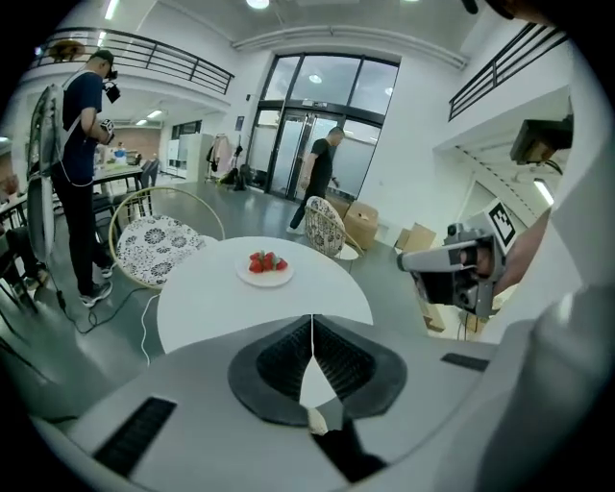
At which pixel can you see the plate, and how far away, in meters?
[265, 282], 0.3 m
